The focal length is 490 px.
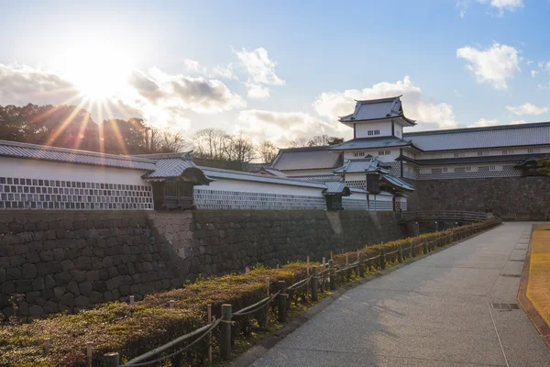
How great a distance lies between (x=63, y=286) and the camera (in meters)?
10.6

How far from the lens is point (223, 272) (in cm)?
1661

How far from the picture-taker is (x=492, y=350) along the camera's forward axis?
286 inches

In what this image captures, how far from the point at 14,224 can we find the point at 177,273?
523cm

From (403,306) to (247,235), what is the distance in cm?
941

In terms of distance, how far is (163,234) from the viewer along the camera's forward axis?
1434cm

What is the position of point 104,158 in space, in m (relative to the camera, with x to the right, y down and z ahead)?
(-4.55, -0.67, 13.12)

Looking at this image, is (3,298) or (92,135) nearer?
(3,298)

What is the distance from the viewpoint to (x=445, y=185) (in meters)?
52.0

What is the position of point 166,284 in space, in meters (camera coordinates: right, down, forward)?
(-3.02, 2.81, 13.70)

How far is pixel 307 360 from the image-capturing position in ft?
23.0

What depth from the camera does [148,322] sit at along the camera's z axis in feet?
19.2

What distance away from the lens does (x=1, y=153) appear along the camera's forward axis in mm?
10219

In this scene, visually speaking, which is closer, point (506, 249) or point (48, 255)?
point (48, 255)

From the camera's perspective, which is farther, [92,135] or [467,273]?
[92,135]

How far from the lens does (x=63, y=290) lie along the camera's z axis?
34.7ft

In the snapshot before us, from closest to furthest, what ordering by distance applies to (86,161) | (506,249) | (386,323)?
(386,323)
(86,161)
(506,249)

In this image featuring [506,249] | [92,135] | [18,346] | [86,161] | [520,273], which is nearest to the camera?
[18,346]

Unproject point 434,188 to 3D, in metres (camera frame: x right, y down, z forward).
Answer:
(16.94, 0.54, 52.53)

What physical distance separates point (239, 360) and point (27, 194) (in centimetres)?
675

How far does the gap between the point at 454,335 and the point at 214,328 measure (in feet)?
13.2

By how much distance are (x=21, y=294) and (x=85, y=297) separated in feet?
5.23

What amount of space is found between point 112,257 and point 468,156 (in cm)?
4708
